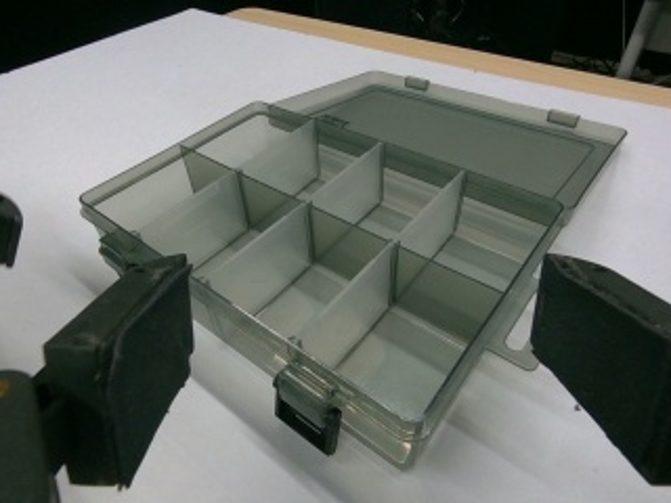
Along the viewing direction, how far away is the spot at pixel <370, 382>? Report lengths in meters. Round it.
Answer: around 0.19 meters
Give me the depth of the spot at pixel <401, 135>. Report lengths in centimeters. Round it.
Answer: around 33 centimeters
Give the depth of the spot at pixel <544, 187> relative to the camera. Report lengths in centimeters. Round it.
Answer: around 28 centimeters
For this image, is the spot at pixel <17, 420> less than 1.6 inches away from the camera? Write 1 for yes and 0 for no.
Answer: 0
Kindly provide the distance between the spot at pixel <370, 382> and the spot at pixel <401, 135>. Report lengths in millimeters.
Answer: around 201 millimeters
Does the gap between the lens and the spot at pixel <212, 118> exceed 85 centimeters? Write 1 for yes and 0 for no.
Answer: 0
